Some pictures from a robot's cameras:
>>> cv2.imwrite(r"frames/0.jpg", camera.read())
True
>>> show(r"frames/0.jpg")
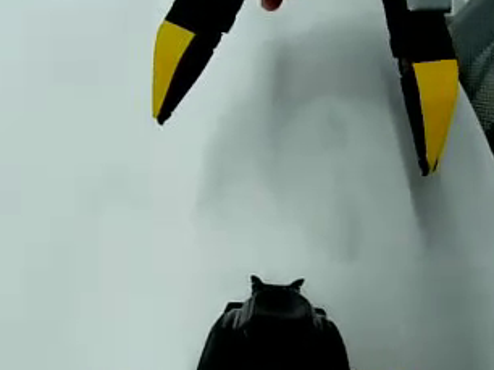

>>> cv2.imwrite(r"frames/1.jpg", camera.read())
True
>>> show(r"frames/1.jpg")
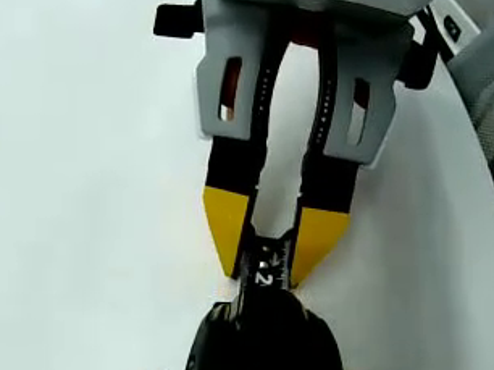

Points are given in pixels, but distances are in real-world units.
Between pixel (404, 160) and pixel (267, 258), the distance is 12.4 centimetres.
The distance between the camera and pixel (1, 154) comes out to 22.4 centimetres.
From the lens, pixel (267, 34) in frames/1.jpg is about 13.2 centimetres away.
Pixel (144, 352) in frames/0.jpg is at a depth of 15.4 centimetres.
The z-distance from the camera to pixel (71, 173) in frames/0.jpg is 21.8 centimetres.
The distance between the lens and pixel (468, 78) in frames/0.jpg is 29.3 centimetres.
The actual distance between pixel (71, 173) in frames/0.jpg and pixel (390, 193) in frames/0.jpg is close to 21.1 centimetres.
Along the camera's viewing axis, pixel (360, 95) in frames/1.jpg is 13.4 centimetres out.
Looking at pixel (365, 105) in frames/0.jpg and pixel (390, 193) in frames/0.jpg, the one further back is pixel (365, 105) in frames/0.jpg.
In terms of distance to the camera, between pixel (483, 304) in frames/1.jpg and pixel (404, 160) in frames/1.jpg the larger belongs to pixel (404, 160) in frames/1.jpg.
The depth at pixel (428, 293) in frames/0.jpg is 16.2 centimetres.
